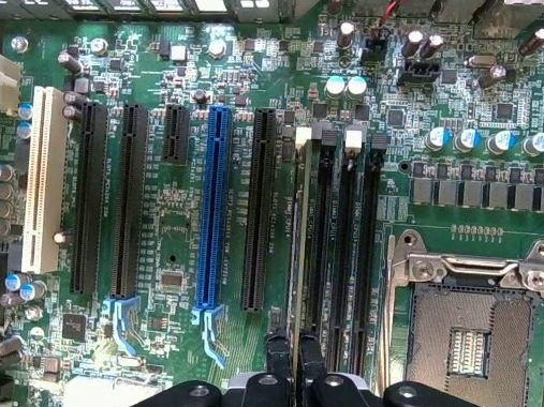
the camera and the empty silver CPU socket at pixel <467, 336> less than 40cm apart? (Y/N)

Y.

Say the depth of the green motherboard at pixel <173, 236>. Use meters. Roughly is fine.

0.20m.

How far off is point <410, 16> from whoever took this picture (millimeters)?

193mm.

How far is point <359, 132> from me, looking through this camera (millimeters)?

175mm.

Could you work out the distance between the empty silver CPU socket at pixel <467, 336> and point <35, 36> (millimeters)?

247mm.

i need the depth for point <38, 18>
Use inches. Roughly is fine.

8in.

